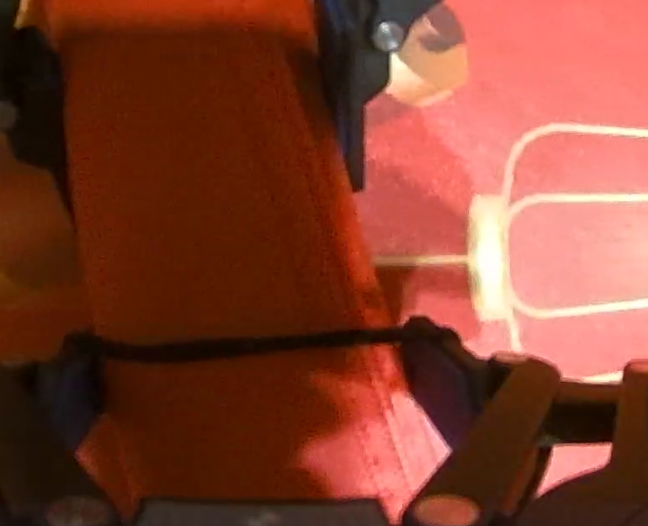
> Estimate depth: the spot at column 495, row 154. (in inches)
It's roughly 8.3 in from the lens.
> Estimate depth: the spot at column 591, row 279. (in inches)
It's roughly 8.6 in from the lens.
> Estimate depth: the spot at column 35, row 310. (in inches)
It's roughly 6.8 in from the lens.
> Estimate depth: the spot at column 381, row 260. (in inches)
It's roughly 7.9 in from the lens.
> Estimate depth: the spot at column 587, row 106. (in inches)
It's roughly 8.8 in from the lens.
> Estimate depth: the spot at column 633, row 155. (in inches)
It's roughly 9.0 in from the lens.
